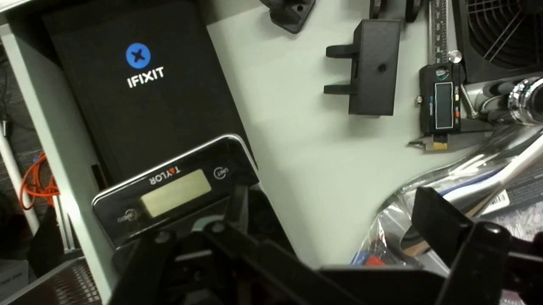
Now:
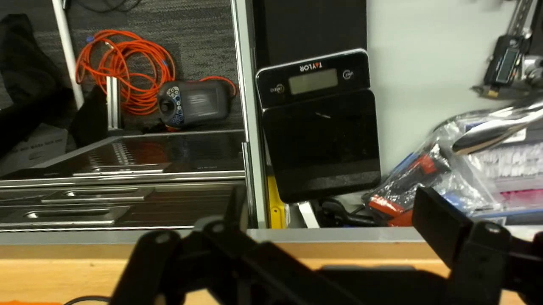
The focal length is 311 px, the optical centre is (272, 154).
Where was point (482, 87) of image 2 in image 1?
[422, 141]
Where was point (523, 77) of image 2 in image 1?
[474, 114]
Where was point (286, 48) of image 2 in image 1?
[131, 156]
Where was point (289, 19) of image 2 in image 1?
[124, 118]
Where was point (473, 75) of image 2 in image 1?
[403, 127]
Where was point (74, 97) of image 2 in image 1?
[28, 223]
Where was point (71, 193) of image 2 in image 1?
out of view
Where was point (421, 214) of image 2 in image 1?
on the gripper
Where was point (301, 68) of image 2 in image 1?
[152, 181]
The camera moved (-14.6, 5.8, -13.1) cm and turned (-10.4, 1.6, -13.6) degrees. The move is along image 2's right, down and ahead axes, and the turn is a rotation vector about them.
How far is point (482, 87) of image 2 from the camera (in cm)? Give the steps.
Same point in image 1: (422, 141)
Lens distortion: small
Corrected for the turn = (422, 141) rotated by (10.4, -1.6, 13.6) degrees = (419, 120)
Disparity in x = 419 - 482 = -63 px
Pixels from centre = 419 - 272 = 147 px
Depth = (focal length * move right - pixels from centre * move ahead) / disparity = (311 * (-14.6) - 147 * (-13.1)) / (-63) = (-4540.6 - (-1925.7)) / (-63) = -2614.9 / (-63) = 41.5 cm
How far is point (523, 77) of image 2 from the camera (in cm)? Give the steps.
Same point in image 1: (474, 114)
Lens distortion: small
Corrected for the turn = (474, 114) rotated by (10.4, -1.6, 13.6) degrees = (477, 105)
Disparity in x = 477 - 523 = -46 px
Pixels from centre = 477 - 272 = 205 px
Depth = (focal length * move right - pixels from centre * move ahead) / disparity = (311 * (-14.6) - 205 * (-13.1)) / (-46) = (-4540.6 - (-2685.5)) / (-46) = -1855.1 / (-46) = 40.3 cm
